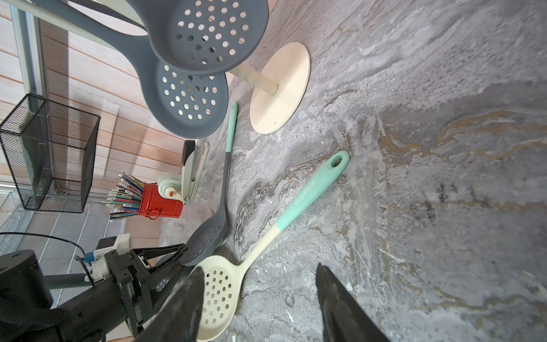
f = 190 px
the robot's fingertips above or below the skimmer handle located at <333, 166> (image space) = below
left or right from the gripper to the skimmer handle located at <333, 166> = right
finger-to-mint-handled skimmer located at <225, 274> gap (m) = 0.242
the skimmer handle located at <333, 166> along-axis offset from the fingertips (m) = 0.113
